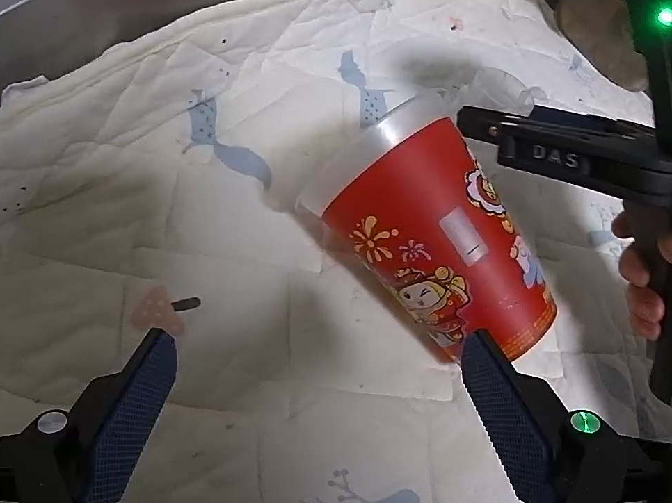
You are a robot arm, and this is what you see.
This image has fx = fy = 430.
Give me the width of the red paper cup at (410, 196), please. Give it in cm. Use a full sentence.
The true width of the red paper cup at (410, 196) is 6.3 centimeters.
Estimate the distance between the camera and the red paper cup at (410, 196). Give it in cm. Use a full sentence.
Looking through the camera, the red paper cup at (410, 196) is about 16.5 centimeters away.
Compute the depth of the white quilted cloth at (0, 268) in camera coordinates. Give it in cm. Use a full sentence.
The estimated depth of the white quilted cloth at (0, 268) from the camera is 16.9 centimeters.
